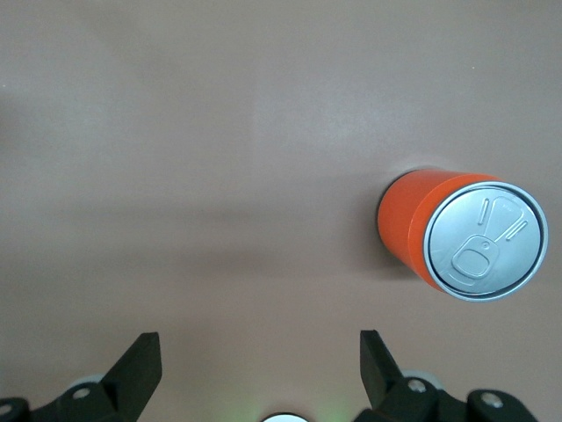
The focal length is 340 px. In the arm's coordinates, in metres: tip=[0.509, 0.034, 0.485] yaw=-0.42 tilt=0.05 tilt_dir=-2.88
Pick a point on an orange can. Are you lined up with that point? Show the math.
Orange can: pixel (440, 229)
Going straight down, the gripper lands at: (284, 206)
Offset right in the image ≈ 0.209 m
Offset up in the image ≈ -0.006 m
Image right, in the arm's axes = (cos(yaw), sin(yaw)) = (cos(-0.42), sin(-0.42)) = (0.913, -0.408)
Image up, in the arm's axes = (-sin(yaw), cos(yaw)) = (0.408, 0.913)
Move = offset right · image right + offset up · image up = 0.209 · (0.913, -0.408) + (-0.006) · (0.408, 0.913) = (0.188, -0.091) m
New position = tip + move = (0.509, 0.034) + (0.188, -0.091) = (0.697, -0.057) m
Length of the move = √(0.188² + (-0.091)²) = 0.209 m
Lined up (within 0.02 m)? 0.209 ≥ 0.02, so no
